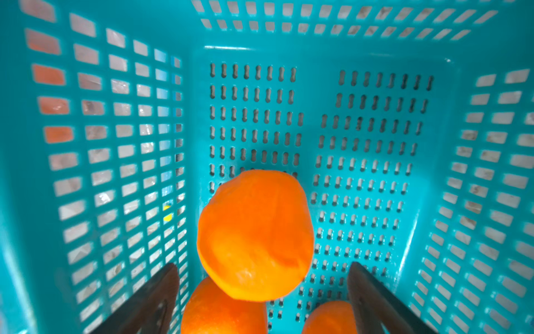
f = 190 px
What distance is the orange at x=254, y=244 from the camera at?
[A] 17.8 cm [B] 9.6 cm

B

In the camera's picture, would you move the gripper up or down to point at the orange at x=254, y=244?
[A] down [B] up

B

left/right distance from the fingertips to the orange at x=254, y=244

Left 0.5 cm

